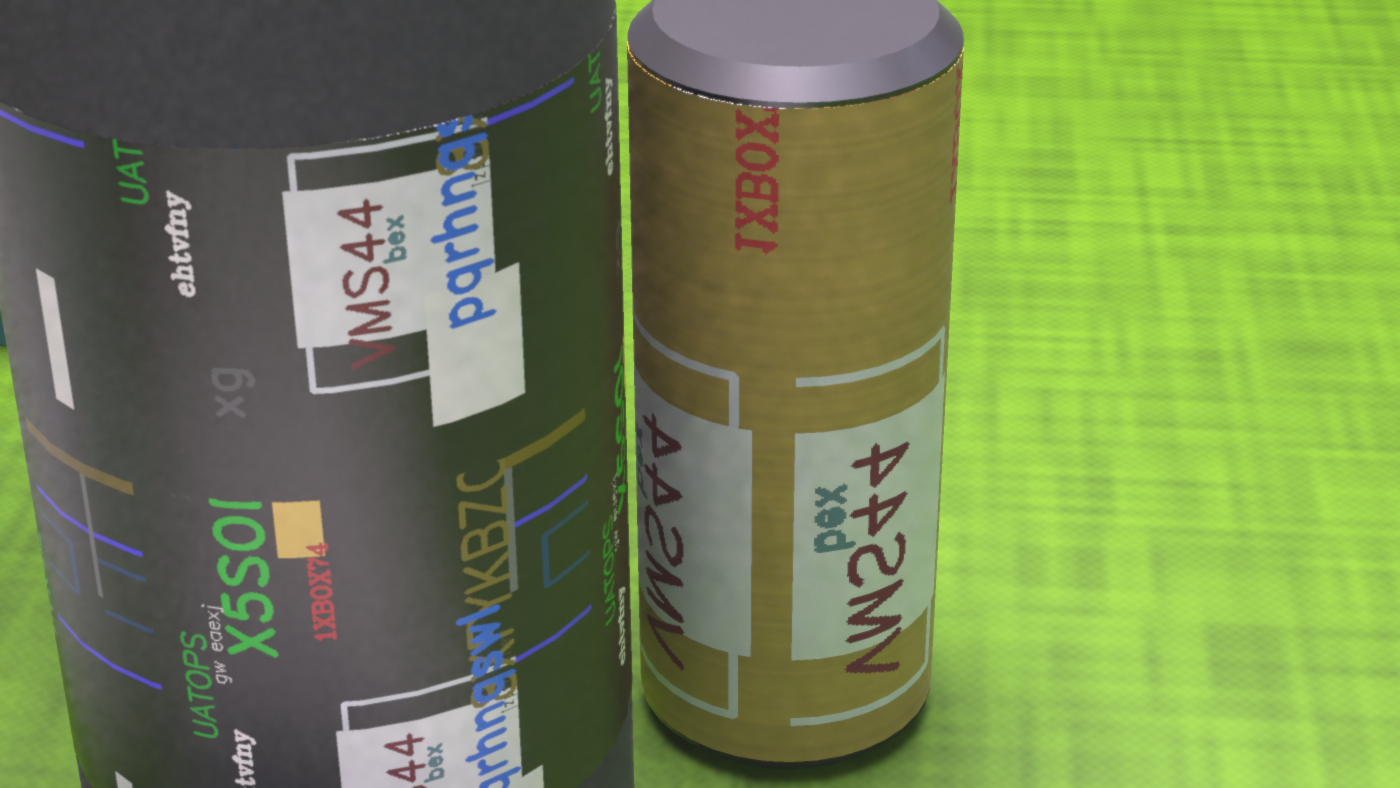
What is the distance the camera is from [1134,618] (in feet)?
1.591

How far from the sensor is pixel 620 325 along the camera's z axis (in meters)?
0.364

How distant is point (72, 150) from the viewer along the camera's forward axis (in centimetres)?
31.2

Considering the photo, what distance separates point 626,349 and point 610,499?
0.208 meters

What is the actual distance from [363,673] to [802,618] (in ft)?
0.330

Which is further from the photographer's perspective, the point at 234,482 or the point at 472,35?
the point at 234,482

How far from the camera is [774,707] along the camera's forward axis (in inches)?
17.11

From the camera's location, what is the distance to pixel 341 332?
320 millimetres

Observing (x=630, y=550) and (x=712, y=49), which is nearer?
(x=712, y=49)

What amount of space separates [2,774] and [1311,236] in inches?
13.42

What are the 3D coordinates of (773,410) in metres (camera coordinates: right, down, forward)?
(0.012, 0.003, 0.404)

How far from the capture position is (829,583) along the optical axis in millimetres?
422

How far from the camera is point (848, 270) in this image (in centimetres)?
39.2

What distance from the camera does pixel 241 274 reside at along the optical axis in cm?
31.4

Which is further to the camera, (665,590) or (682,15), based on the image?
(665,590)

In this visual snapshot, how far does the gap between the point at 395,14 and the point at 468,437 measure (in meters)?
0.061

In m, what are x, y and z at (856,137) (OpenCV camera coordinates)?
(0.024, -0.039, 0.381)

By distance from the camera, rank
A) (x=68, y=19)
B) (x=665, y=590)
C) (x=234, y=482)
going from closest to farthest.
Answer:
1. (x=68, y=19)
2. (x=234, y=482)
3. (x=665, y=590)

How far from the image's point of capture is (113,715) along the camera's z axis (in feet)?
1.193

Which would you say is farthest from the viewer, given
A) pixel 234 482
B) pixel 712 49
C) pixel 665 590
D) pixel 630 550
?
pixel 630 550

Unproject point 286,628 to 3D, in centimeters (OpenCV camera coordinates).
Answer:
(-5.6, 3.2, 34.2)

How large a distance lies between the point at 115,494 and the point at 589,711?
0.080m

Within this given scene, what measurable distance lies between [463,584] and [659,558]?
91 millimetres
